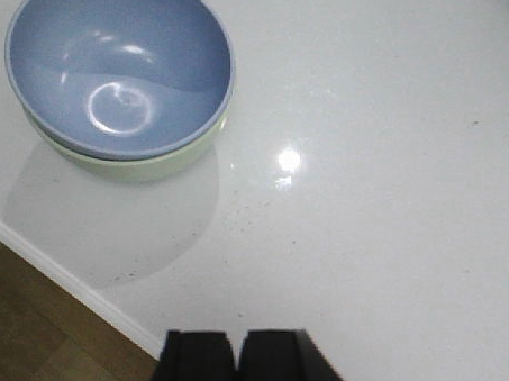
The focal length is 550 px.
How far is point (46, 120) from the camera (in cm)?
33.4
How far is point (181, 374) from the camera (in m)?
0.093
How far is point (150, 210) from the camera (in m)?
0.362
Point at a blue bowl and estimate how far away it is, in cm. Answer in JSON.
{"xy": [119, 61], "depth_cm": 39.0}
